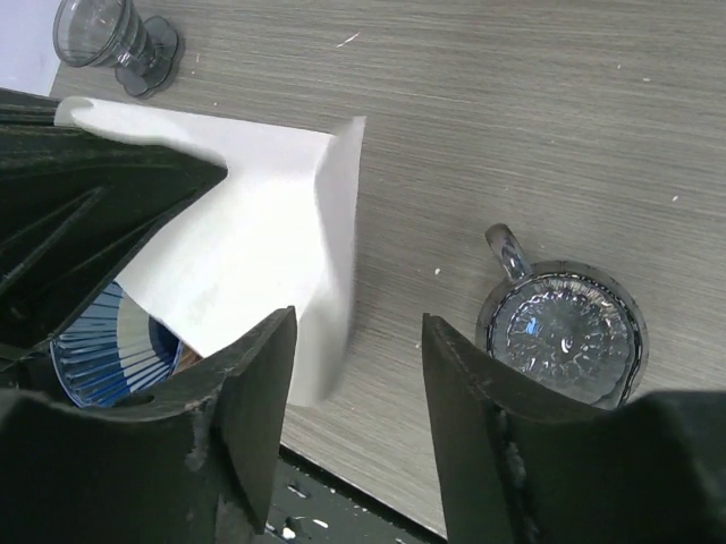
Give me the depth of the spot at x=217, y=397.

8 centimetres

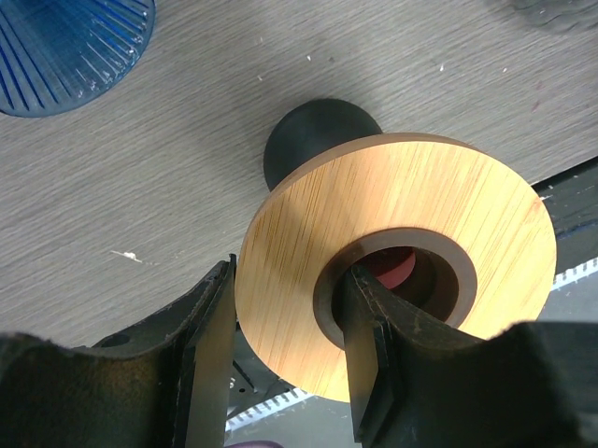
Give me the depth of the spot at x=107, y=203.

26 centimetres

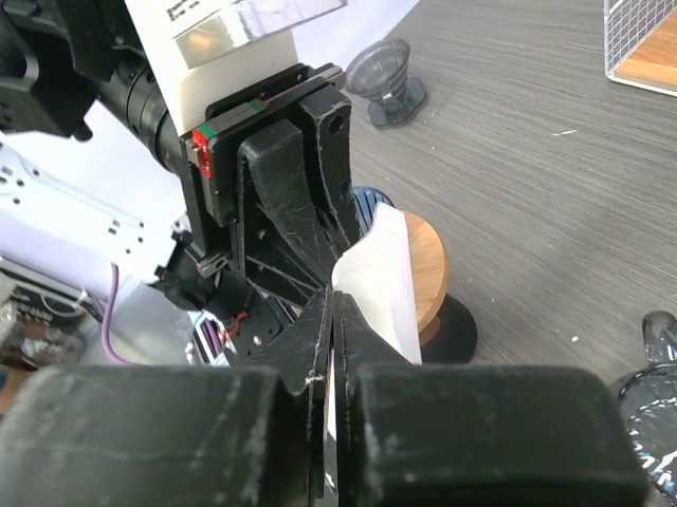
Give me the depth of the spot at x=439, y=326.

36 centimetres

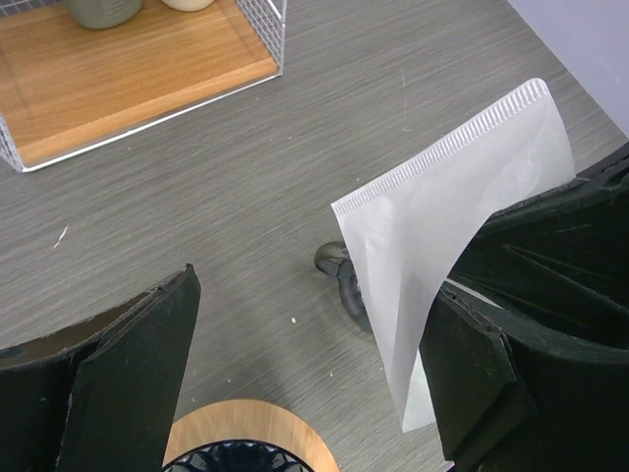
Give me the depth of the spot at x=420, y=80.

50 centimetres

